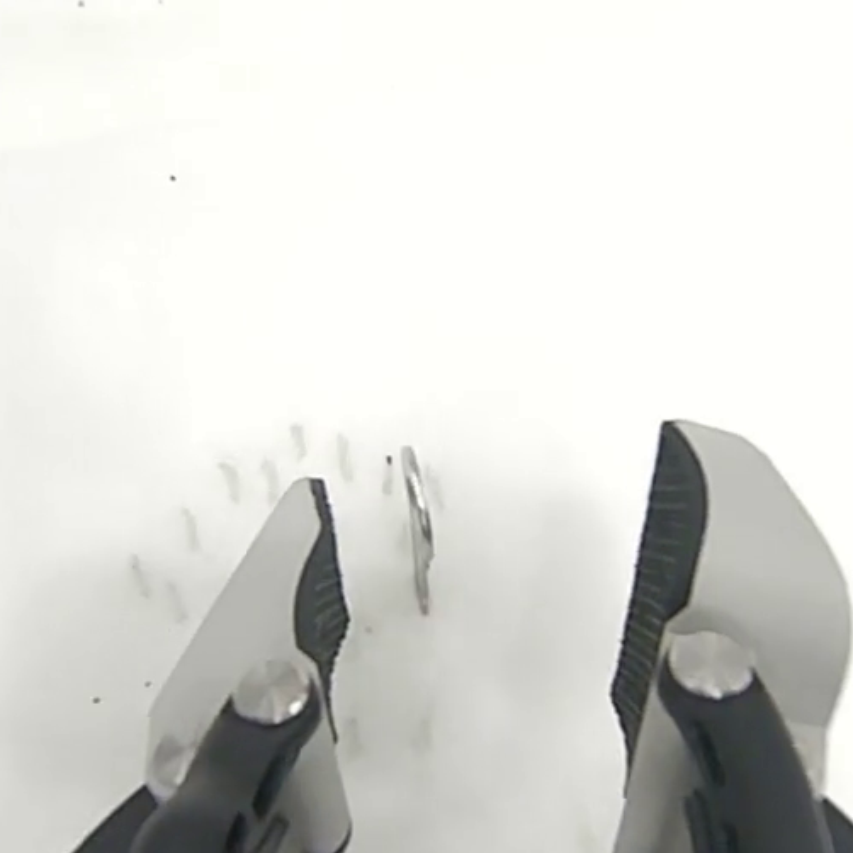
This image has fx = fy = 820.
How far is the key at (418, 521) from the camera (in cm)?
15.0
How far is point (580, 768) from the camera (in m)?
0.149
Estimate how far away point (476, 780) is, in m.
0.147
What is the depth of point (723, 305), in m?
0.163
